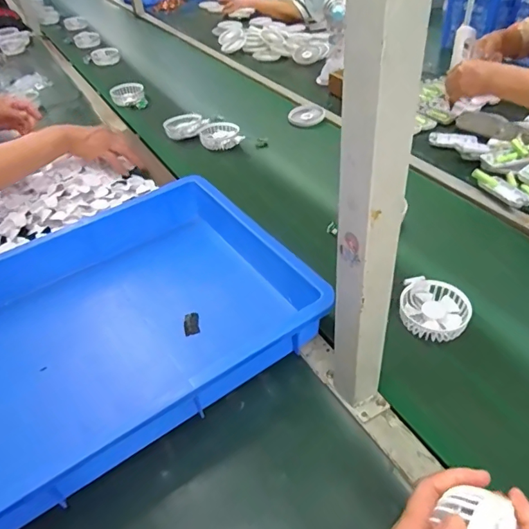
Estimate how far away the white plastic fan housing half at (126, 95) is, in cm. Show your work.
Endpoints: (110, 96), (146, 96)
Real size ≈ 9.9 cm
Size in the image = 146 - 110 = 36 px
Focal length ≈ 460 px
Depth = focal length × real size / size in the image = 460 × 9.9 / 36 = 126.5 cm
